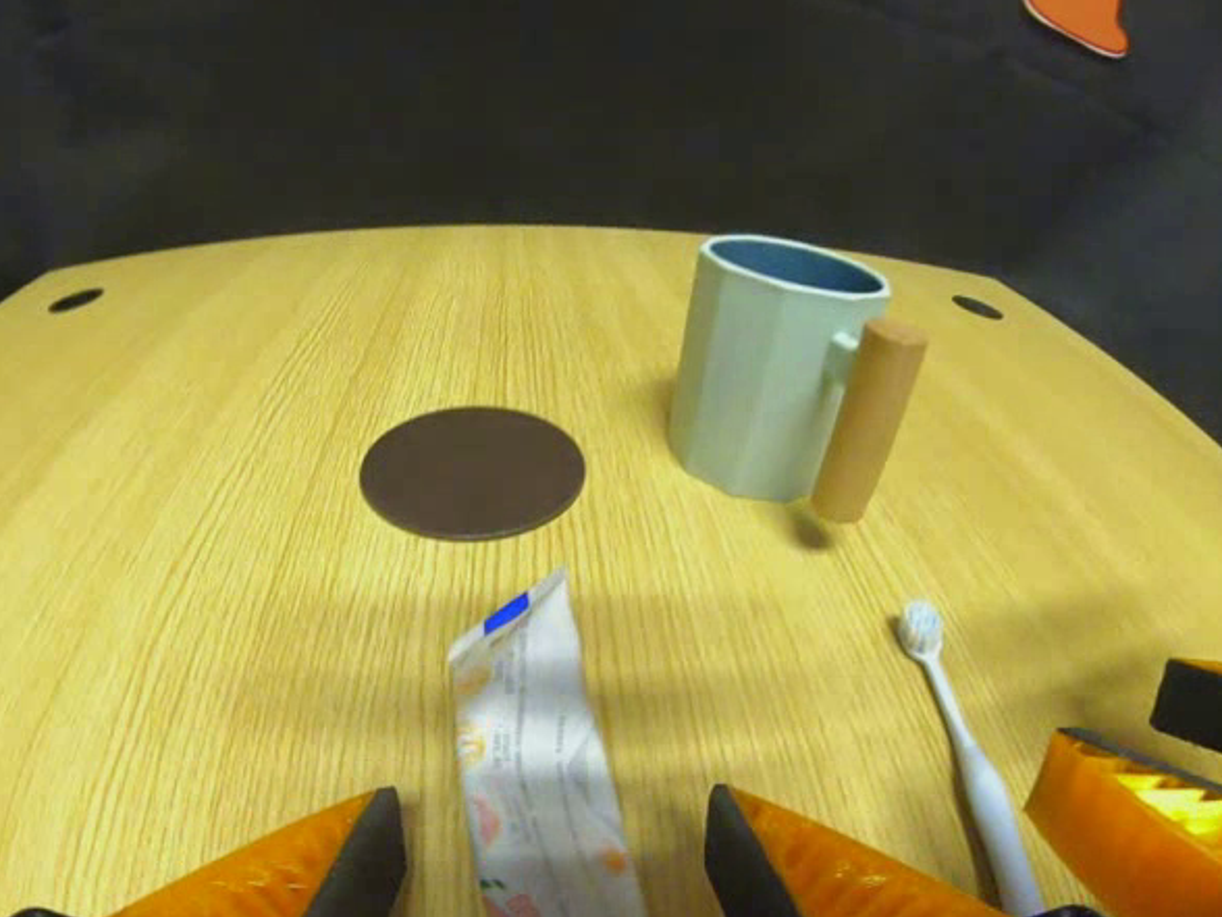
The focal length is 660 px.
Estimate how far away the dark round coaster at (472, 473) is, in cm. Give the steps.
True span ≈ 9.5 cm
Opposite edges: (360, 474), (585, 474)
Span in the image = 585 - 360 = 225 px
Distance from the camera = focal length * true span / span in the image = 660 * 9.5 / 225 = 27.9 cm
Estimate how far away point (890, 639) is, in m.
0.220
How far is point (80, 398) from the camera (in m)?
0.309
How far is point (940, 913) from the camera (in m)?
0.080
